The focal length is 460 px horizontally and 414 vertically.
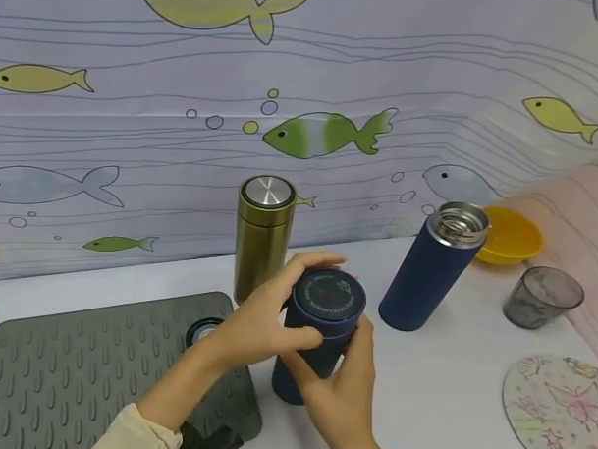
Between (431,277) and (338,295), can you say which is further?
(431,277)

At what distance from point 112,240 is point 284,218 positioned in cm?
26.7

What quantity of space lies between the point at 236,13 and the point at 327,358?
14.12 inches

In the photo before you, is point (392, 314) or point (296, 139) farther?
point (392, 314)

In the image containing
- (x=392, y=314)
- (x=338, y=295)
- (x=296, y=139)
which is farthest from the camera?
(x=392, y=314)

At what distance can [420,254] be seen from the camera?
56.6 centimetres

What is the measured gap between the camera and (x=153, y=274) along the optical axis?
2.142 ft

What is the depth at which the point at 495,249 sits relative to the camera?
2.524 ft

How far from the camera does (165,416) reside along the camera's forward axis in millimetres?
338

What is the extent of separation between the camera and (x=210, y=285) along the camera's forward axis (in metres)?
0.63

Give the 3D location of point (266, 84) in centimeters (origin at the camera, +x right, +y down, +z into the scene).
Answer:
(-3.6, -16.2, 49.6)

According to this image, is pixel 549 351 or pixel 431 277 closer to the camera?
pixel 431 277

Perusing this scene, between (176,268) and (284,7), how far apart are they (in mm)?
400

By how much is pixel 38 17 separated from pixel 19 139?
14.1 centimetres

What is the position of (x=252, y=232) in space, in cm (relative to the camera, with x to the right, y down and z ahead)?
(-5.3, 1.1, 52.4)

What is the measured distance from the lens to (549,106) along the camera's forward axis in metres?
0.58

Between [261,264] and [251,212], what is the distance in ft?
0.28

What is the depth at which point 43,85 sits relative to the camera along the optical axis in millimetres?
422

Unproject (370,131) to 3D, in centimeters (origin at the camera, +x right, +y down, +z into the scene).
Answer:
(8.6, -12.6, 60.3)

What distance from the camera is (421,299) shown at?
0.60 m

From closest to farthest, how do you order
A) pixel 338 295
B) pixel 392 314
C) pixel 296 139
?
1. pixel 338 295
2. pixel 296 139
3. pixel 392 314

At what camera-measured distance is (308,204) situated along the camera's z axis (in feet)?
2.16

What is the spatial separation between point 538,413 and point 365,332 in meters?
0.31
